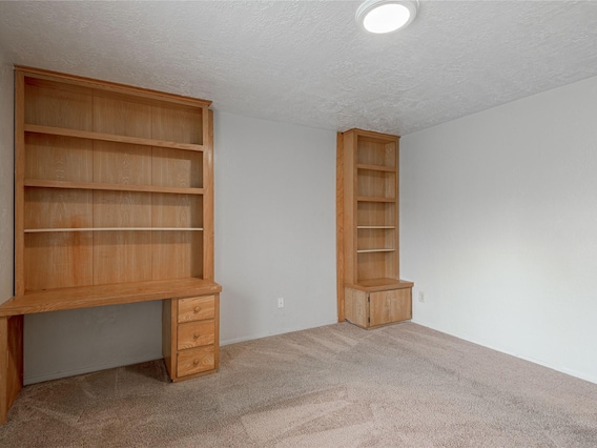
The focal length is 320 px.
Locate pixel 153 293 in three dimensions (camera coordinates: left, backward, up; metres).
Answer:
(1.10, -2.45, -0.53)

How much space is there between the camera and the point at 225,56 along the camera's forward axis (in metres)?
2.20

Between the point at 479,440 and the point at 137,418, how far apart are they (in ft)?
6.85

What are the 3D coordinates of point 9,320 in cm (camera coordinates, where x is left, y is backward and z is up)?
(195, -216, -65)

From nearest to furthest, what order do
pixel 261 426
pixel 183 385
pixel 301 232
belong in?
pixel 261 426 < pixel 183 385 < pixel 301 232

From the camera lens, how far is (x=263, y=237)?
11.6 feet

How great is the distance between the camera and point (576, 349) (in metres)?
2.67

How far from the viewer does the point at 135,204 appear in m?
2.87

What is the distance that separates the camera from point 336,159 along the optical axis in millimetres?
4016

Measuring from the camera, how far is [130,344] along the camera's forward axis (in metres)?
2.88

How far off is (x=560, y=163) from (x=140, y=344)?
397cm

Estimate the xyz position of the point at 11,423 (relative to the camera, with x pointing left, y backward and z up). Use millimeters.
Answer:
(1788, -1990, -1238)

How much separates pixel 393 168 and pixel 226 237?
7.72 ft

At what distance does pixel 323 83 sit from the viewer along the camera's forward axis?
2626mm

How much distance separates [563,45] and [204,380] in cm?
343

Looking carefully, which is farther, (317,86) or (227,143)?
(227,143)

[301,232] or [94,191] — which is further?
[301,232]

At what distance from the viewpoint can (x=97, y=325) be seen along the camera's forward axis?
9.01ft

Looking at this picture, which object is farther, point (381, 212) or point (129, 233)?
point (381, 212)

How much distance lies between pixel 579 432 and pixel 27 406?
11.5 ft

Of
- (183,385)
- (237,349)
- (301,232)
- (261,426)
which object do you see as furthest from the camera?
(301,232)

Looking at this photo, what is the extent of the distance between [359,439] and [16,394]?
2.40m

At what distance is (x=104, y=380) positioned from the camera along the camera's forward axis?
256 centimetres
